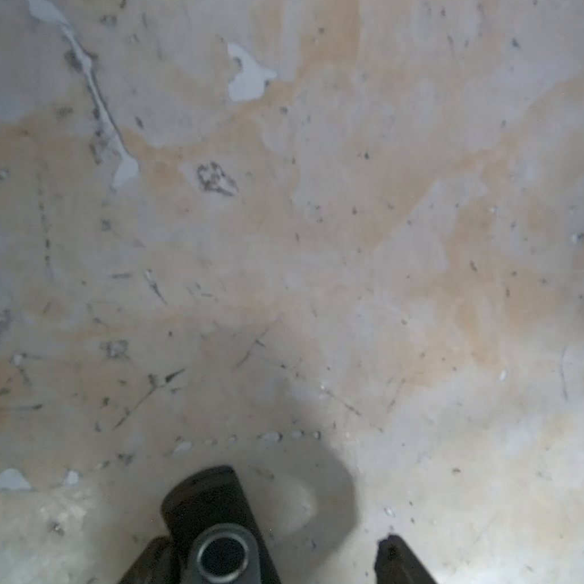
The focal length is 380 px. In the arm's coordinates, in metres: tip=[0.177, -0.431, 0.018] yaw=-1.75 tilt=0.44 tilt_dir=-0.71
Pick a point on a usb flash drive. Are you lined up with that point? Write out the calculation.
Usb flash drive: at (210, 502)
Where the gripper would land: (281, 539)
Offset right in the image ≈ -0.019 m
Offset up in the image ≈ 0.015 m
Image right, in the arm's axes = (cos(yaw), sin(yaw)) = (cos(-1.75), sin(-1.75)) = (-0.178, -0.984)
Image up, in the arm's axes = (-sin(yaw), cos(yaw)) = (0.984, -0.178)
Move = offset right · image right + offset up · image up = -0.019 · (-0.178, -0.984) + 0.015 · (0.984, -0.178) = (0.018, 0.016) m
Target = tip + move = (0.177, -0.431) + (0.018, 0.016) = (0.195, -0.415) m
Distance to move = √(0.018² + 0.016²) = 0.024 m
Lined up (within 0.02 m)? 0.024 ≥ 0.02, so no
